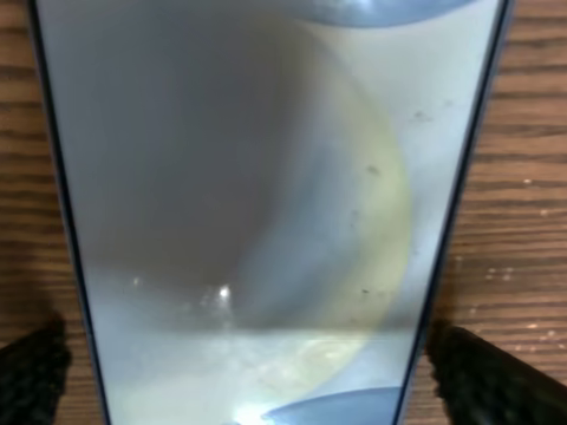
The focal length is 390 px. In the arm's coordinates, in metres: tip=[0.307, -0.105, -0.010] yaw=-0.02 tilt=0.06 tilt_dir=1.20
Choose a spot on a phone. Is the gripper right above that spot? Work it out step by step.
Phone: pixel (265, 122)
Where the gripper would land: (234, 348)
Gap right in the picture ≈ 0.005 m
Gap up in the picture ≈ 0.057 m
Picture right, in the arm's axes = (cos(yaw), sin(yaw)) = (cos(-0.02), sin(-0.02)) = (1.000, -0.020)
Picture up, in the arm's axes = (-sin(yaw), cos(yaw)) = (0.020, 1.000)
Move = gap right × picture right + gap up × picture up = 0.005 × (1.000, -0.020) + 0.057 × (0.020, 1.000) = (0.006, 0.057) m
Target = tip + move = (0.307, -0.105) + (0.006, 0.057) = (0.313, -0.048) m
Length of the move = √(0.006² + 0.057²) = 0.057 m
Lined up (within 0.02 m)? 0.057 ≥ 0.02, so no
